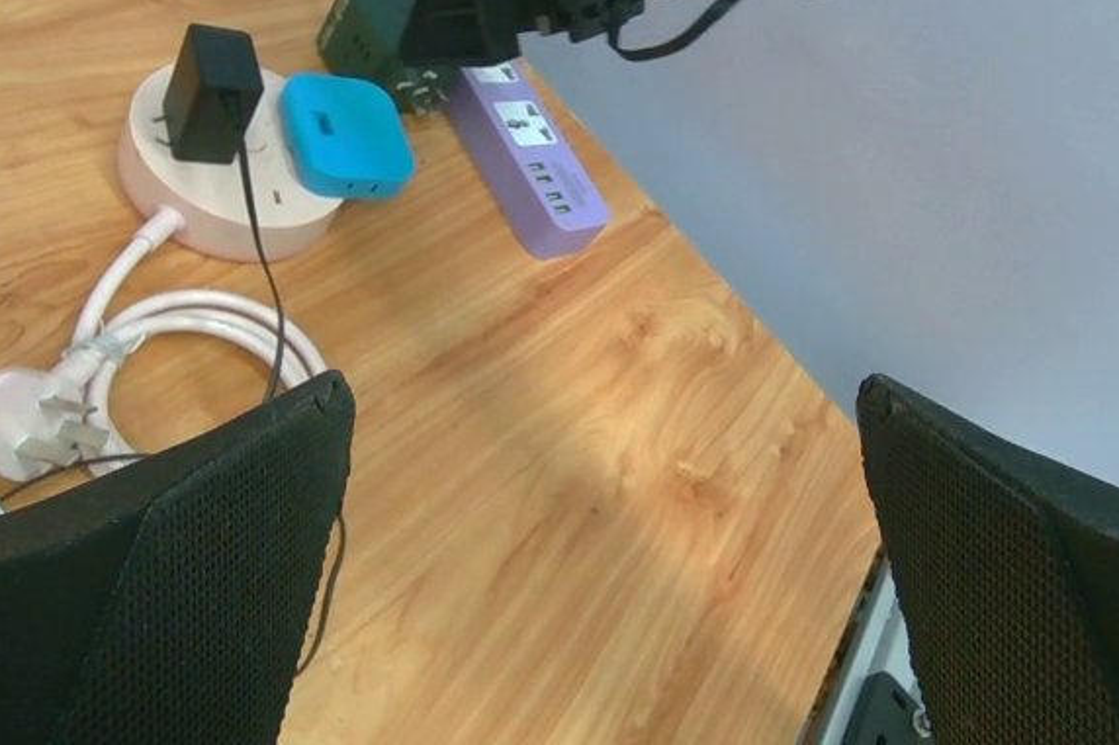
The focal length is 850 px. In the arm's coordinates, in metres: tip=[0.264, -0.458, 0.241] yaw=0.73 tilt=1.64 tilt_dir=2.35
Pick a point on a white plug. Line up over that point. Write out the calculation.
White plug: pixel (28, 413)
Where the gripper would land: (246, 723)
Offset right in the picture ≈ -0.102 m
Offset up in the picture ≈ 0.066 m
Picture right, in the arm's axes = (cos(yaw), sin(yaw)) = (cos(0.73), sin(0.73)) = (0.745, 0.667)
Picture up, in the arm's axes = (-sin(yaw), cos(yaw)) = (-0.667, 0.745)
Move = offset right × picture right + offset up × picture up = -0.102 × (0.745, 0.667) + 0.066 × (-0.667, 0.745) = (-0.120, -0.019) m
Target = tip + move = (0.264, -0.458) + (-0.120, -0.019) = (0.144, -0.477) m
Distance to move = √((-0.120)² + (-0.019)²) = 0.121 m
Lined up already (within 0.02 m)? 0.121 ≥ 0.02, so no
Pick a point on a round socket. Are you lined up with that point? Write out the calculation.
Round socket: pixel (153, 169)
Where the gripper would land: (246, 723)
Offset right in the picture ≈ -0.109 m
Offset up in the picture ≈ 0.187 m
Picture right, in the arm's axes = (cos(yaw), sin(yaw)) = (cos(0.73), sin(0.73)) = (0.745, 0.667)
Picture up, in the arm's axes = (-sin(yaw), cos(yaw)) = (-0.667, 0.745)
Move = offset right × picture right + offset up × picture up = -0.109 × (0.745, 0.667) + 0.187 × (-0.667, 0.745) = (-0.206, 0.067) m
Target = tip + move = (0.264, -0.458) + (-0.206, 0.067) = (0.058, -0.391) m
Distance to move = √((-0.206)² + 0.067²) = 0.217 m
Lined up (within 0.02 m)? 0.217 ≥ 0.02, so no
